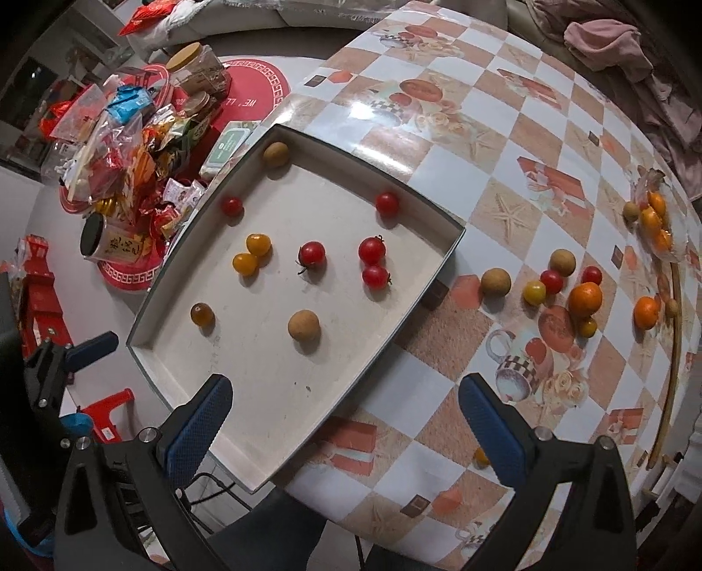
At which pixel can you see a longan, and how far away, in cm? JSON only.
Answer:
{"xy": [496, 281], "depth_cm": 19.2}

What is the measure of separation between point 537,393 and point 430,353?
0.391 feet

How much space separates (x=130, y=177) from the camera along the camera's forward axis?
41.4 centimetres

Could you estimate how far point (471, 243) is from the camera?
21.9 cm

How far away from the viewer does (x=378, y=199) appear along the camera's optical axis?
8.47 inches

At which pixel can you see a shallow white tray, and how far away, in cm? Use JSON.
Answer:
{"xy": [272, 417], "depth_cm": 22.3}

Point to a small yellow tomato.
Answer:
(481, 457)

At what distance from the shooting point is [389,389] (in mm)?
219

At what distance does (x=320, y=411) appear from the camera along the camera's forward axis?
0.218m

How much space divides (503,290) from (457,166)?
13.0 centimetres

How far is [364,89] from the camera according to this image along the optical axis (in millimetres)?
250

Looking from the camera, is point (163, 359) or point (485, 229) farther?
point (163, 359)

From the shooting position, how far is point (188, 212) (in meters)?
0.432

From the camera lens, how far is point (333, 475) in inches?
8.42

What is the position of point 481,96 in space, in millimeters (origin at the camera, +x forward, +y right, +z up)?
(226, 166, 247)

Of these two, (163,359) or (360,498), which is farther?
(163,359)

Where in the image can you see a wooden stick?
(671,374)

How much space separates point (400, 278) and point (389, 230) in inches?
1.73

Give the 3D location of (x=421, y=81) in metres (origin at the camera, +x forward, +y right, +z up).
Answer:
(0.240, 0.094, 0.267)

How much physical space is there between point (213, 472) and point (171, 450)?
1.121m
